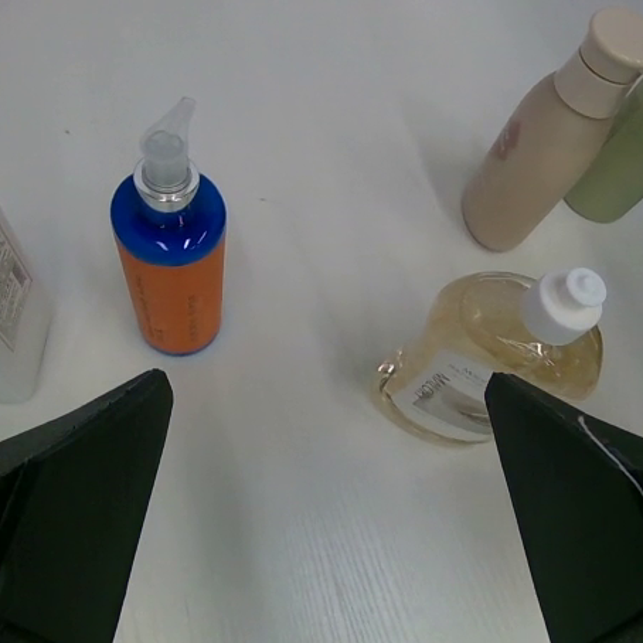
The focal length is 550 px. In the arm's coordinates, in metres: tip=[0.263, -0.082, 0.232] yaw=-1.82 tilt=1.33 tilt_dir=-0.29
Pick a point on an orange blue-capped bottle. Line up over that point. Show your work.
Orange blue-capped bottle: pixel (167, 211)
Spot straight below the gripper: (261, 503)
Offset right in the image ≈ -0.063 m
Offset up in the image ≈ 0.103 m
Image right, in the arm's axes = (cos(yaw), sin(yaw)) = (cos(-1.82), sin(-1.82)) = (-0.247, -0.969)
Image up, in the arm's axes = (-sin(yaw), cos(yaw)) = (0.969, -0.247)
Move = offset right · image right + offset up · image up = -0.063 · (-0.247, -0.969) + 0.103 · (0.969, -0.247) = (0.115, 0.036) m
Target = tip + move = (0.263, -0.082) + (0.115, 0.036) = (0.378, -0.046) m
Length of the move = √(0.115² + 0.036²) = 0.121 m
Lined up before the move (within 0.02 m)? 0.121 ≥ 0.02, so no
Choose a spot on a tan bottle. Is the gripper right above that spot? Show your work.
Tan bottle: pixel (551, 140)
Spot straight below the gripper: (261, 503)
Offset right in the image ≈ 0.165 m
Offset up in the image ≈ 0.222 m
Image right, in the arm's axes = (cos(yaw), sin(yaw)) = (cos(-1.82), sin(-1.82)) = (-0.247, -0.969)
Image up, in the arm's axes = (-sin(yaw), cos(yaw)) = (0.969, -0.247)
Move = offset right · image right + offset up · image up = 0.165 · (-0.247, -0.969) + 0.222 · (0.969, -0.247) = (0.174, -0.215) m
Target = tip + move = (0.263, -0.082) + (0.174, -0.215) = (0.437, -0.297) m
Length of the move = √(0.174² + (-0.215)²) = 0.277 m
Lined up (within 0.02 m)? 0.277 ≥ 0.02, so no
